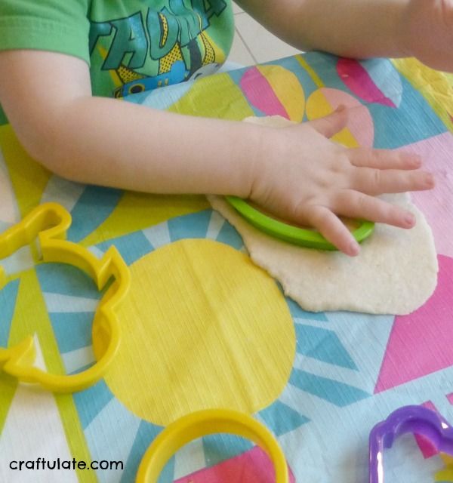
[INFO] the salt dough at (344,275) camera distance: 56.6 cm
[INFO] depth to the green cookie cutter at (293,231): 57.5 cm
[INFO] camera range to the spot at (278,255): 57.3 cm
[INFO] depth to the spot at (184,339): 54.1 cm
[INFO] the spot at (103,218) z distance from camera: 59.2 cm
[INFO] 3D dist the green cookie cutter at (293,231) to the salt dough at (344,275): 4.1 cm
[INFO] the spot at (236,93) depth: 66.0 cm
